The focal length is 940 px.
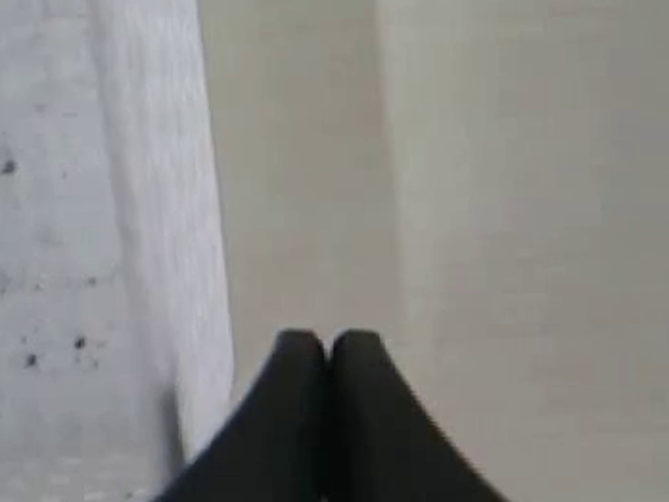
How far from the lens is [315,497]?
0.274 feet

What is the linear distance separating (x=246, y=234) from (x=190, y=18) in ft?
0.153

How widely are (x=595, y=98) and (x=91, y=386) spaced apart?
12.2 cm

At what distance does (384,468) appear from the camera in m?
0.085

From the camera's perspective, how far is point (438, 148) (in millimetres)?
195

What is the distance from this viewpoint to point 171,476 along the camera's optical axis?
20.8 cm

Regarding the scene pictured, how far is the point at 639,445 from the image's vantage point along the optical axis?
203 mm

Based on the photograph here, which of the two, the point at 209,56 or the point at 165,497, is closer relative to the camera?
the point at 165,497

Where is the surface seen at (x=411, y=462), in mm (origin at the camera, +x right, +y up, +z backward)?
(7, -19, -87)

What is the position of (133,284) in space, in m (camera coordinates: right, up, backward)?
(-0.043, -0.007, -0.201)

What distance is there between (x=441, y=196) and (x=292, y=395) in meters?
0.105

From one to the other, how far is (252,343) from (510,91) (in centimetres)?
7.6

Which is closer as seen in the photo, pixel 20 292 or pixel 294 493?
pixel 294 493

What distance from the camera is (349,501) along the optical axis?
8.7 centimetres

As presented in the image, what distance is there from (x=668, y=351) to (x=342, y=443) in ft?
0.408

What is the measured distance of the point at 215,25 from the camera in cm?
19.2

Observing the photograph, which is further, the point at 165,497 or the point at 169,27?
the point at 169,27

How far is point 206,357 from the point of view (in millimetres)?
203

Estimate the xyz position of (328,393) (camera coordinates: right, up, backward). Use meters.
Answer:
(-0.001, -0.015, -0.100)

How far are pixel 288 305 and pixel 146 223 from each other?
0.035m

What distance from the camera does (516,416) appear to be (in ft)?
0.667
